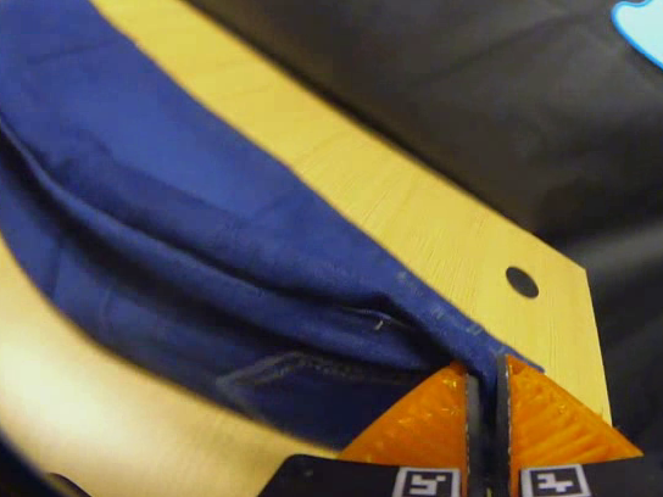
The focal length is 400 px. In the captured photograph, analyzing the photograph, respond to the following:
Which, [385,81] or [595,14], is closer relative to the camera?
[595,14]

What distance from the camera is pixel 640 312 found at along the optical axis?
0.608 metres

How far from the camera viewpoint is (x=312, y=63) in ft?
1.518

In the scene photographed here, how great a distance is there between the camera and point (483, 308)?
390 mm

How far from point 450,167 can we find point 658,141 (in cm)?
29.7

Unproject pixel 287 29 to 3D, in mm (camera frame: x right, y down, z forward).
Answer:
(-85, -305, 433)

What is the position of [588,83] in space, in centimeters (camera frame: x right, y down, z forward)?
(28.5, -21.8, 33.7)

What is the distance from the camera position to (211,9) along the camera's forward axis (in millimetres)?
466

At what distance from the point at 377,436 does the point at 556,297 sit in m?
0.466

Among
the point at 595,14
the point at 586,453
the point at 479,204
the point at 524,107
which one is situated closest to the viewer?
the point at 586,453

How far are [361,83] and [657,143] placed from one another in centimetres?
41.0

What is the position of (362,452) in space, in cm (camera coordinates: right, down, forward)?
(0.2, 6.0, 8.9)

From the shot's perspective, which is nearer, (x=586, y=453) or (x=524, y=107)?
(x=586, y=453)

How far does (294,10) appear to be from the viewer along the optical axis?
1.339 feet

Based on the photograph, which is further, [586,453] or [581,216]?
[581,216]

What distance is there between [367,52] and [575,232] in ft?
1.464

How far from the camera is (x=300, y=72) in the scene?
0.500 meters

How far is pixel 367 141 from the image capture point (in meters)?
0.512

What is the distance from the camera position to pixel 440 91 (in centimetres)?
42.4

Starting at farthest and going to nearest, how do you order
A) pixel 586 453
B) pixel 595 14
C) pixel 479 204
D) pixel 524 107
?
pixel 479 204, pixel 524 107, pixel 595 14, pixel 586 453

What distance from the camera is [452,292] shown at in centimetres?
38.8

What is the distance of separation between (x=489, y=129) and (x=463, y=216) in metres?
0.139

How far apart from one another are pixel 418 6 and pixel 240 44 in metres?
0.283
